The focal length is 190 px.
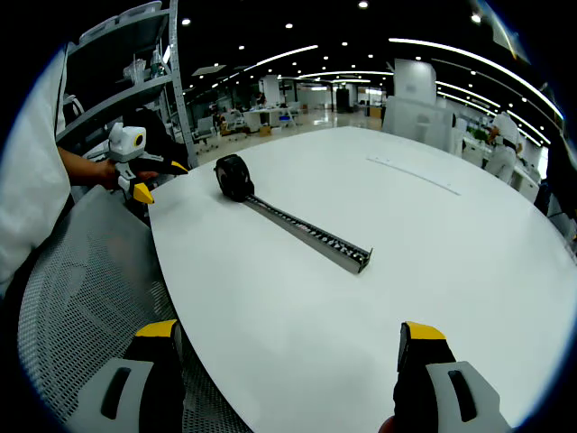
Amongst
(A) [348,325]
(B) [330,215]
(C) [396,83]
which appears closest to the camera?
(A) [348,325]

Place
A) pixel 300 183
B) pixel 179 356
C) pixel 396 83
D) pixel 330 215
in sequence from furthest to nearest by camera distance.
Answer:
pixel 396 83 > pixel 300 183 > pixel 330 215 > pixel 179 356

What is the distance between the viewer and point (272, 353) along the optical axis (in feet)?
0.45

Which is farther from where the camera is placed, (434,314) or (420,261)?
(420,261)

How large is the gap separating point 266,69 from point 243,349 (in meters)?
6.76

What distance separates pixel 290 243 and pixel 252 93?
6473 mm

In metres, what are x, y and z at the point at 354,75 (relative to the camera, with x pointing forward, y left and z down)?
(4.337, -1.988, -4.845)

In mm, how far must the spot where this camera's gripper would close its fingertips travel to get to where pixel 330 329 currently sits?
48

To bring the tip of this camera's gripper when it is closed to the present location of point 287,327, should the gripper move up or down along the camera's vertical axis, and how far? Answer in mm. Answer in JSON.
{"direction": "down", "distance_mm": 28}

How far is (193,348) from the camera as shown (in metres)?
0.14

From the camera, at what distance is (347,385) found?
10.9 centimetres

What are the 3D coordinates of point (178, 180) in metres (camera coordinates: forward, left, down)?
(0.558, 0.386, -0.164)

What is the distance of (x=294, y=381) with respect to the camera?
0.12 meters

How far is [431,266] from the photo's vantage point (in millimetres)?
185

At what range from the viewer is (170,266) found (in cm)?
23.8

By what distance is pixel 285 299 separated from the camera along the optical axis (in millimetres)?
179

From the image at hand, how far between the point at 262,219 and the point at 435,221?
11.28 inches

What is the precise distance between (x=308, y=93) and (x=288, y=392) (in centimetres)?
652.5

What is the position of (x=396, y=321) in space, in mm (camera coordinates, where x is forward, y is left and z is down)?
(145, -99, 88)

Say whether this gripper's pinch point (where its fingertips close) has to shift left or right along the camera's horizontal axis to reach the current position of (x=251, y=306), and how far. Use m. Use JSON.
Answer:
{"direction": "left", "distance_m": 0.044}

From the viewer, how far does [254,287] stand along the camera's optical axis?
0.20 metres

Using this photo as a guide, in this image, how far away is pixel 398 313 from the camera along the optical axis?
0.496ft

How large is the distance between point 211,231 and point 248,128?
16.702ft

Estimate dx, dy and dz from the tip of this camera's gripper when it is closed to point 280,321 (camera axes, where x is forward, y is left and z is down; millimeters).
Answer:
(36, 14, 24)

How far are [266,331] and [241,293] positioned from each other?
5.3 cm

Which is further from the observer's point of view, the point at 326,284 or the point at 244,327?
the point at 326,284
